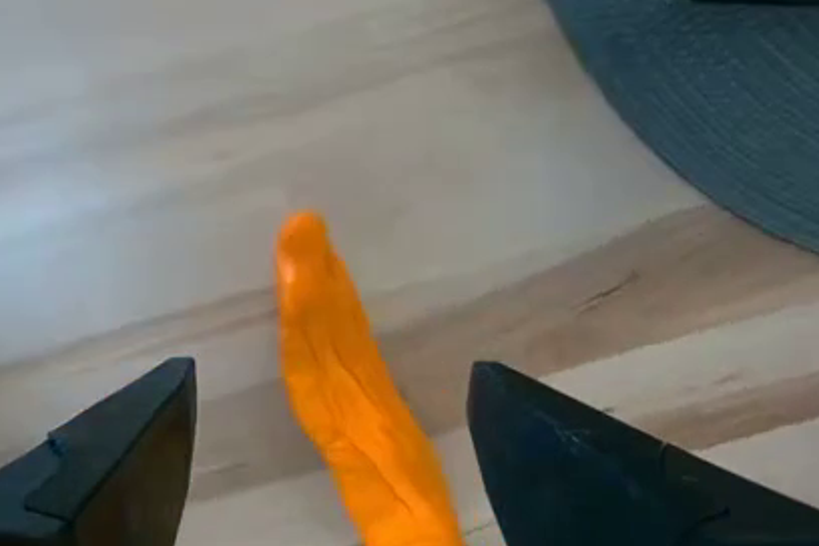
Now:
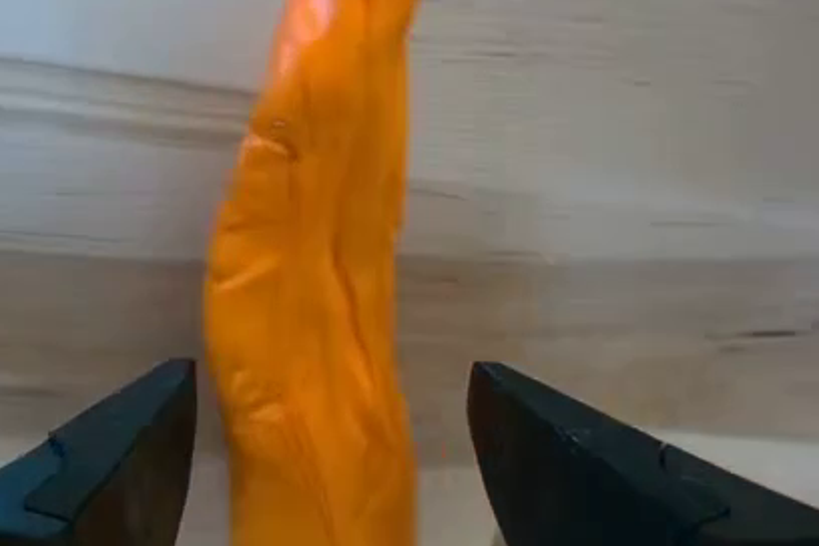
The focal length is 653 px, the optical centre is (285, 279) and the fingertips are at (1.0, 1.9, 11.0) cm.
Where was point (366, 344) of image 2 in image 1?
[372, 398]
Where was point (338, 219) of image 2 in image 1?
[335, 349]
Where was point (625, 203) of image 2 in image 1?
[485, 262]
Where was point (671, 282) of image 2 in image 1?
[532, 289]
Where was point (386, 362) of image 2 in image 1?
[389, 399]
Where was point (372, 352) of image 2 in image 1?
[376, 400]
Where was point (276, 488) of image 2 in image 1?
[355, 478]
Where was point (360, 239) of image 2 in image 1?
[350, 353]
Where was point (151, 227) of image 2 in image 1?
[249, 370]
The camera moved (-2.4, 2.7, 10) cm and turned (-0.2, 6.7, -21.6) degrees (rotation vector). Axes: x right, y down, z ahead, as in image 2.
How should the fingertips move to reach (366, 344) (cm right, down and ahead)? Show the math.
Same point in image 1: (372, 398)
Lens distortion: small
With the camera's turn undone = (372, 398) rotated by (0.2, -6.7, 21.6) degrees = (248, 405)
Shift in x = 248 - 366 = -118 px
Pixels from centre = 248 - 285 = -37 px
Depth = (focal length * move right - pixels from centre * move ahead) / shift = (653 * (-2.4) - (-37) * 10) / (-118) = (-1567.2 - (-370)) / (-118) = -1197.2 / (-118) = 10.1 cm
Right of the camera = (x - centre x) * depth / focal length = (366 - 285) * 10.1 / 653 = 1.3 cm
Down from the camera = (y - centre y) * depth / focal length = (344 - 279) * 10.1 / 653 = 1.0 cm
Offset = (right, down, depth) - fingertips = (1.3, 1.0, 10.1) - (1.0, 1.9, 11.0) = (0.3, -0.9, -0.9) cm
Would the fingertips close on that exact spot? maybe
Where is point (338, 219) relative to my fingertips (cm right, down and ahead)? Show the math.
Same point in image 1: (335, 349)
Lens distortion: small
With the camera's turn undone = (335, 349) rotated by (0.2, -6.7, 21.6) degrees = (231, 346)
Shift in y = 346 - 219 = 127 px
Pixels from centre = 346 - 279 = 67 px
Depth = (focal length * move down - pixels from centre * move ahead) / shift = (653 * 2.7 - 67 * 10) / 127 = (1763.1 - 670) / 127 = 1093.1 / 127 = 8.6 cm
Right of the camera = (x - centre x) * depth / focal length = (338 - 285) * 8.6 / 653 = 0.7 cm
Down from the camera = (y - centre y) * depth / focal length = (219 - 279) * 8.6 / 653 = -0.8 cm
Offset = (right, down, depth) - fingertips = (0.7, -0.8, 8.6) - (1.0, 1.9, 11.0) = (-0.3, -2.7, -2.4) cm
Would the fingertips close on that exact spot? no
